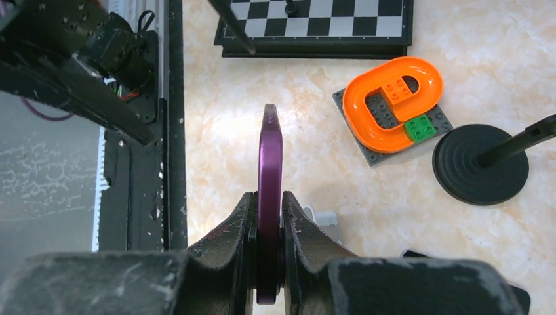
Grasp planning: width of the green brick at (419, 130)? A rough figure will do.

It measures about 4 cm.

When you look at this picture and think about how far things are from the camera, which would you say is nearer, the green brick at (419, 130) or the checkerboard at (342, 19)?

The green brick is nearer.

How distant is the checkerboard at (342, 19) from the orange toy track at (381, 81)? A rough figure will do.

They're about 12 cm apart.

